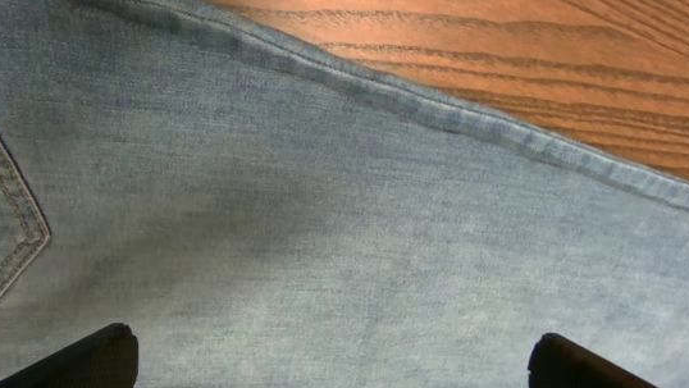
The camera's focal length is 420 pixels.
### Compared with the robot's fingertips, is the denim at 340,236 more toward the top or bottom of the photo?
top

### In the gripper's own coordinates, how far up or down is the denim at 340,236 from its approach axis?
down 40 millimetres

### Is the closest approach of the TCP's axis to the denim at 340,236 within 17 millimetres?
no

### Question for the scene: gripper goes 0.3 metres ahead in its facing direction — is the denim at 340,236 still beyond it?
no

